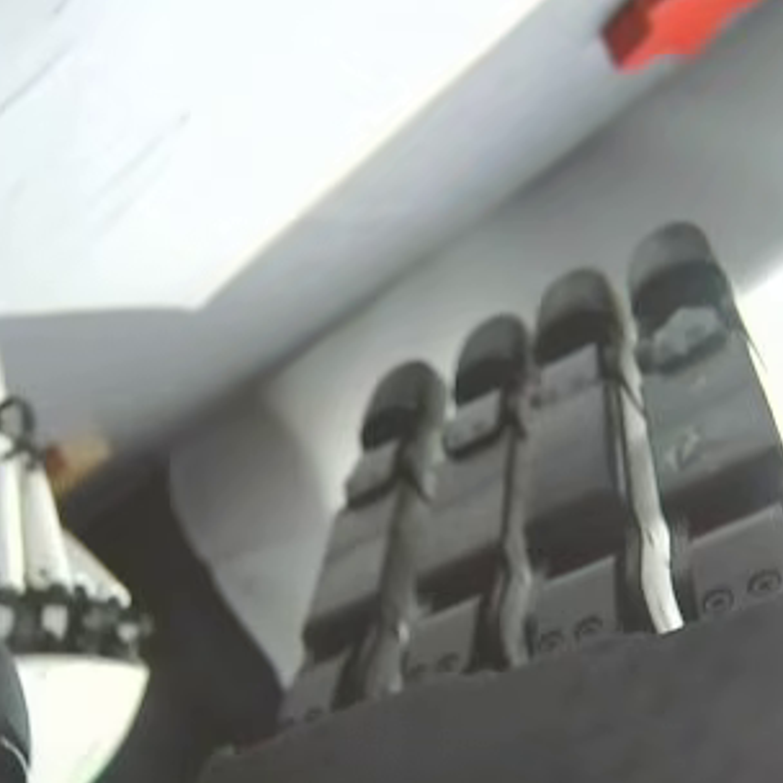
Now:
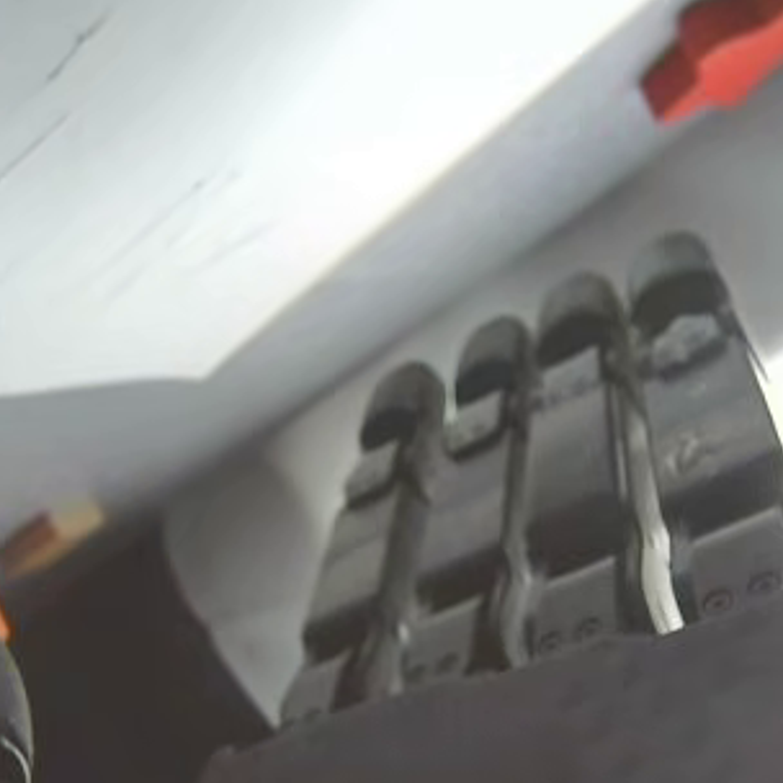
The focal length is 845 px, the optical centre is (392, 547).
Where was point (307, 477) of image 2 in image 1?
[304, 421]
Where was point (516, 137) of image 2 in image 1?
[483, 82]
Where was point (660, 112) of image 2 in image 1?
[619, 61]
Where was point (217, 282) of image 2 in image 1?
[207, 212]
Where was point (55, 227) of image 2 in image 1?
[58, 152]
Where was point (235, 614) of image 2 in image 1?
[235, 553]
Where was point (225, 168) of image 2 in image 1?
[208, 101]
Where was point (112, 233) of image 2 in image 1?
[108, 159]
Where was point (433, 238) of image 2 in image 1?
[412, 179]
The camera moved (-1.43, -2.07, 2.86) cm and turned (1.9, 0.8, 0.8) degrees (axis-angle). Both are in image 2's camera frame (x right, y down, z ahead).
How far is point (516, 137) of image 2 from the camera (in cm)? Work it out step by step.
Same point in image 1: (483, 82)
Lens distortion: small
Without the rotation = (483, 82) rotated by (-1.9, -0.8, -0.8) degrees = (463, 117)
Shift in x = 463 - 516 = -53 px
Pixels from centre = 463 - 392 = 71 px
Depth = (focal length * move right - pixels from centre * move ahead) / shift = (845 * (-1.43) - 71 * 2.86) / (-53) = (-1208.35 - 203.06) / (-53) = -1411.41 / (-53) = 26.6 cm
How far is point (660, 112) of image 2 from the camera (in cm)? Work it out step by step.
Same point in image 1: (619, 61)
Lens distortion: small
Without the rotation = (619, 61) rotated by (-1.9, -0.8, -0.8) degrees = (596, 96)
Shift in x = 596 - 660 = -64 px
Pixels from centre = 596 - 392 = 204 px
Depth = (focal length * move right - pixels from centre * move ahead) / shift = (845 * (-1.43) - 204 * 2.86) / (-64) = (-1208.35 - 583.44) / (-64) = -1791.79 / (-64) = 28.0 cm
